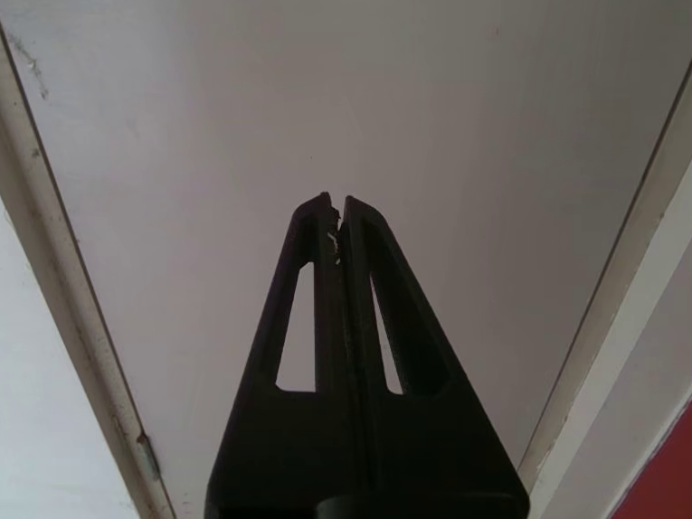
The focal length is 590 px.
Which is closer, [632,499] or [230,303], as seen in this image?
[230,303]

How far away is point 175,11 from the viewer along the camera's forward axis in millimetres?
385

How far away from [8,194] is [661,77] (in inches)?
20.23

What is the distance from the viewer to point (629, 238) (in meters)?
0.56

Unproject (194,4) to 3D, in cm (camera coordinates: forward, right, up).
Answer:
(38.4, -10.3, 17.4)

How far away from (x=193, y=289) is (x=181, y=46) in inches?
9.64

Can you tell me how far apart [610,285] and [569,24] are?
28.0cm

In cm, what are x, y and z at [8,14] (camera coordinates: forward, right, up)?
(37.4, -23.2, 16.9)

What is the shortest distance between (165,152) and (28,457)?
490mm

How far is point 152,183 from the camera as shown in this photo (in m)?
0.48

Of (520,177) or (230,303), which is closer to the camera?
(520,177)

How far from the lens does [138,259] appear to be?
20.93 inches

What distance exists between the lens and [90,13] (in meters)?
0.38

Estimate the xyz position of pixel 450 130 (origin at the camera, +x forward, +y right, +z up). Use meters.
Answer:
(0.468, 0.081, 0.102)

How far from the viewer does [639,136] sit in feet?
1.59

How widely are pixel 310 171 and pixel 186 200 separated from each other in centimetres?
11.0

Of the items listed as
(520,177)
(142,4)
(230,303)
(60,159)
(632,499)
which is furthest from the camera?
(632,499)

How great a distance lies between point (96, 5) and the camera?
0.38 m

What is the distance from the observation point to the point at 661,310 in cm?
57.2

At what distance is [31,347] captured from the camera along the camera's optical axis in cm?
56.7

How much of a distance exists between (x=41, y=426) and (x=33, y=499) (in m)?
0.20

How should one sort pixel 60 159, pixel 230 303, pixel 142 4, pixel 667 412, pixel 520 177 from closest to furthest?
pixel 142 4 < pixel 60 159 < pixel 520 177 < pixel 230 303 < pixel 667 412

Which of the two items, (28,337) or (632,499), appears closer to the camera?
(28,337)
